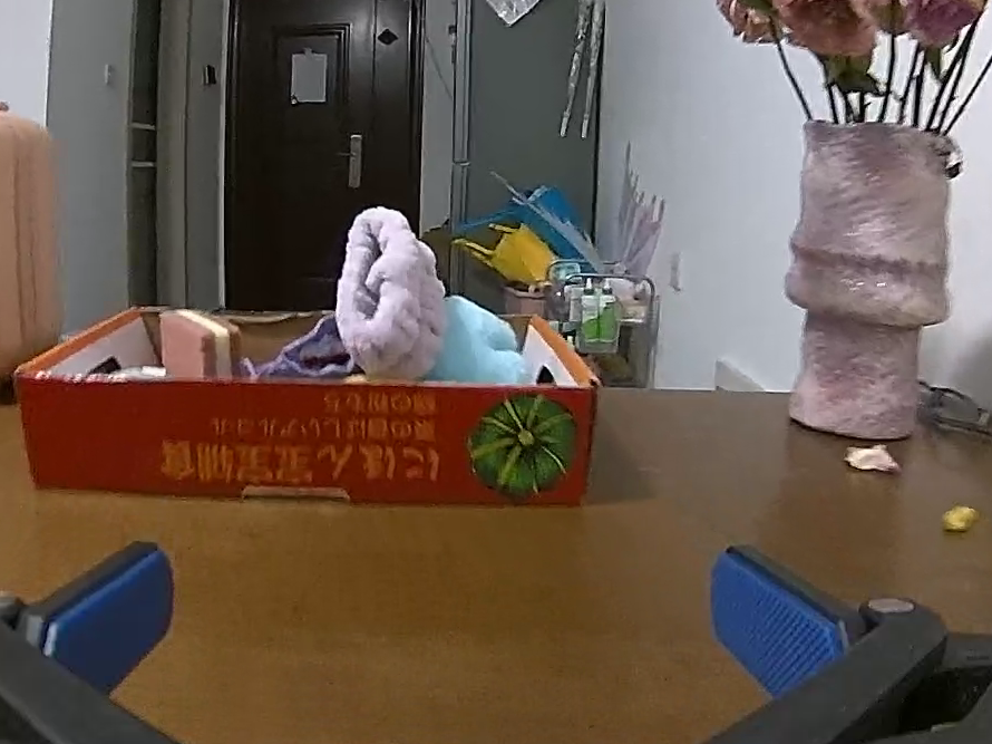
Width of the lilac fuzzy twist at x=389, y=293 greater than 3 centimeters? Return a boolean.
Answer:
True
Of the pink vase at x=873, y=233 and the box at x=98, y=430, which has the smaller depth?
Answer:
It's the box.
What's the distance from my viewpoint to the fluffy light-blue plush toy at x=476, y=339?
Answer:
The fluffy light-blue plush toy at x=476, y=339 sits about 20 inches away.
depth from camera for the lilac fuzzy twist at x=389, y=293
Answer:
18 inches from the camera.
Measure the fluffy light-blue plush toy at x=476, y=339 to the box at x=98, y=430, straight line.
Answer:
I get 9 inches.
